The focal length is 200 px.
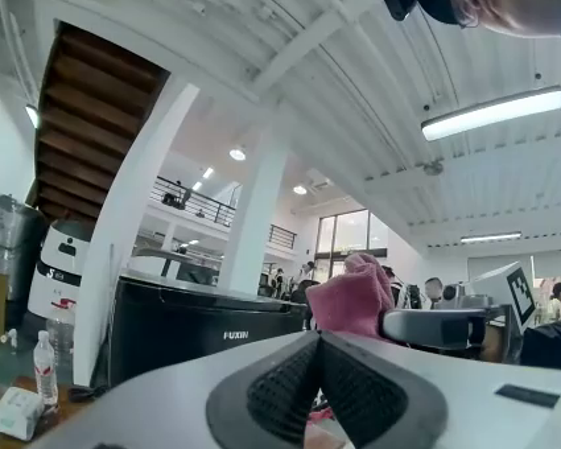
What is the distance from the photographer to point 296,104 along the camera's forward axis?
6.112 feet

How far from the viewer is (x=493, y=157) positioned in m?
1.389

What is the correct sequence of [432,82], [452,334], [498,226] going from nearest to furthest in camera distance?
[452,334]
[432,82]
[498,226]

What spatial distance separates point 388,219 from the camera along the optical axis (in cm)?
318.0

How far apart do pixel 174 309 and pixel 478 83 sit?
227.2 cm

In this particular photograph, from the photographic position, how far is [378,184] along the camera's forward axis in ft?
8.394

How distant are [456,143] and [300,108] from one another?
1727 mm

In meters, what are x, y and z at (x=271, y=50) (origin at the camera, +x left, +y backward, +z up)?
(0.128, -1.372, 1.421)

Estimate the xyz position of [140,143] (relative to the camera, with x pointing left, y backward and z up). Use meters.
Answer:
(1.009, -1.276, 0.574)

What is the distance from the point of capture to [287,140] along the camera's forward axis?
1808 mm

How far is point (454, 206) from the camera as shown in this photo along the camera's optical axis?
2.589 meters

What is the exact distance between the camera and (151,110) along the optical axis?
176.4 cm

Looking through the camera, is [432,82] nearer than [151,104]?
Yes

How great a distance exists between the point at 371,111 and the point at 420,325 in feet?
6.854

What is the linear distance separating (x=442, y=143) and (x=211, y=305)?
8.196ft

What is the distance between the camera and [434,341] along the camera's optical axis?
0.108 meters

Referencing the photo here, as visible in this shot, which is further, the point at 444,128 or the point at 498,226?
the point at 498,226

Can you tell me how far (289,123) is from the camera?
1848 mm

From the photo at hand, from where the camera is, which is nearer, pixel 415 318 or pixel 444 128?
pixel 415 318

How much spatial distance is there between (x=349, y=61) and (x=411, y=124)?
2.927ft

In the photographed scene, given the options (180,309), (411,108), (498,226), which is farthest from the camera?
(498,226)

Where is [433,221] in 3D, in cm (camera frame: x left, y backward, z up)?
(-298.3, -322.8, 9.4)

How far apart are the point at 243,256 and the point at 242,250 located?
0.047 meters
